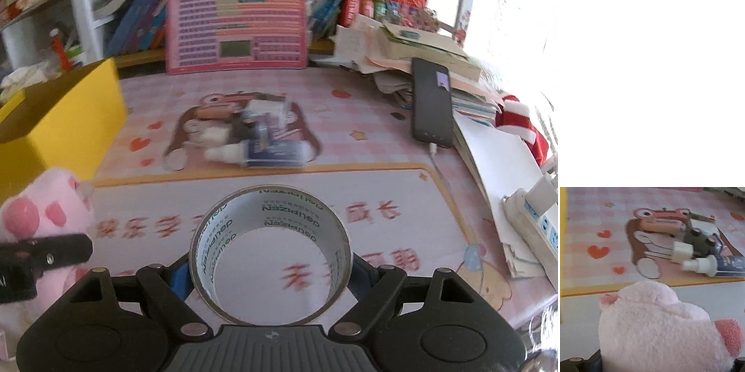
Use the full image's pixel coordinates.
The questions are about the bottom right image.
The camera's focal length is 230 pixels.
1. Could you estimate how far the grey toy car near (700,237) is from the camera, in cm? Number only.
35.3
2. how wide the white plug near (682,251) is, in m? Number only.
0.032
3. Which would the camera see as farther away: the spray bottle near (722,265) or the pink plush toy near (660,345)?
spray bottle
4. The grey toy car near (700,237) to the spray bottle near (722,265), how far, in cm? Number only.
5.9
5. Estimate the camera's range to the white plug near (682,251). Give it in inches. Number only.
13.4
